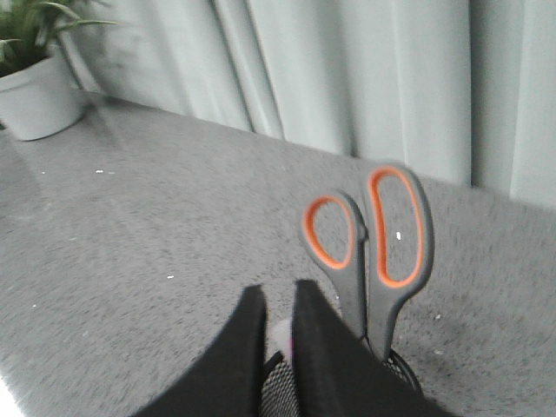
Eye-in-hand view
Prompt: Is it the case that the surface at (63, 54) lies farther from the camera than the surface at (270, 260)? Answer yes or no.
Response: Yes.

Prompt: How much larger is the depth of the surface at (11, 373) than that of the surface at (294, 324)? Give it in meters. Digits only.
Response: 0.285

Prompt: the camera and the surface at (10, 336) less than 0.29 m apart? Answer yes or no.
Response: No.

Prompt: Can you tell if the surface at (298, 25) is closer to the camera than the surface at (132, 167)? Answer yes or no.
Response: Yes.

